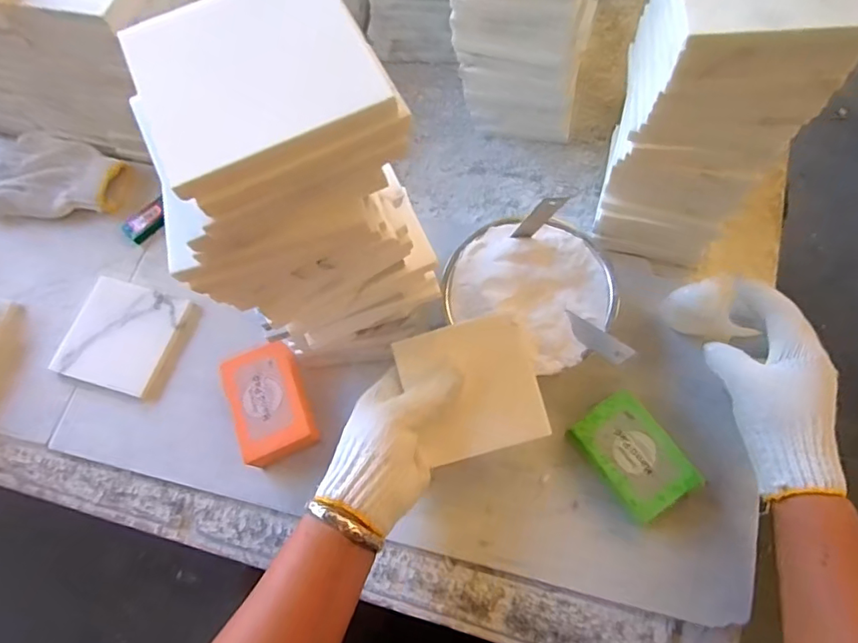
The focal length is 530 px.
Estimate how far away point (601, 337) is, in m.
0.43
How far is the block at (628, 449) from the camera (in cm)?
42.6
